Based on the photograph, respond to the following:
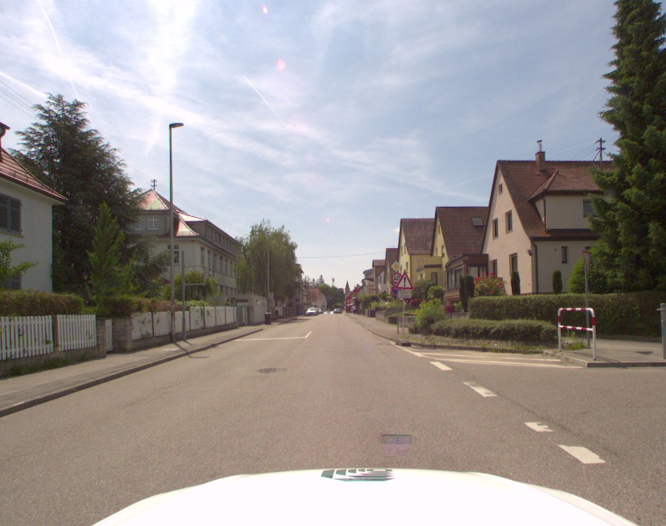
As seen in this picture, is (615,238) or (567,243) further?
(567,243)

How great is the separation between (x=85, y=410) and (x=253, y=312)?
3390cm

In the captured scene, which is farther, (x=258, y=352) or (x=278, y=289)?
(x=278, y=289)

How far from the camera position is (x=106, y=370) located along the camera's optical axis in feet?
35.7

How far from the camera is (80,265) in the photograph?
78.5 feet

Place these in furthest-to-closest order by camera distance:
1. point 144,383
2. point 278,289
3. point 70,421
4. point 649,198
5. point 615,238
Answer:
point 278,289 > point 615,238 > point 649,198 > point 144,383 > point 70,421

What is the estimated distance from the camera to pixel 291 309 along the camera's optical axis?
7416 cm

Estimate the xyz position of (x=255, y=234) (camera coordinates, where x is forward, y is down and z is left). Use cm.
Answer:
(5138, -318, 888)

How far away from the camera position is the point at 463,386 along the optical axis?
25.1 feet

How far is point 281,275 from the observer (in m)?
50.0

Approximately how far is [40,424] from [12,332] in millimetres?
5804

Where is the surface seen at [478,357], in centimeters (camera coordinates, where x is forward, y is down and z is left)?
(1211, 266, -418)

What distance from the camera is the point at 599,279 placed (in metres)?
15.8

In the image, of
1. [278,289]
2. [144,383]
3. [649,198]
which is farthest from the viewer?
[278,289]

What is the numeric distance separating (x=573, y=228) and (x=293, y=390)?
23.3 metres

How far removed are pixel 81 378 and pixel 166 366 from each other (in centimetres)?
288

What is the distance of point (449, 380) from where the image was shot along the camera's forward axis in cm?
833

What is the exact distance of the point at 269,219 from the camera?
52.9 m

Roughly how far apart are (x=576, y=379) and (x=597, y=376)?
0.60 meters

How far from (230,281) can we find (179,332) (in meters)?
34.9

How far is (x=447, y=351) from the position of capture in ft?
46.1

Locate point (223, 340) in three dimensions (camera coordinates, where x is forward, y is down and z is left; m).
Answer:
(20.97, 3.72, 5.25)

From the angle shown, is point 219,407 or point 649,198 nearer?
point 219,407
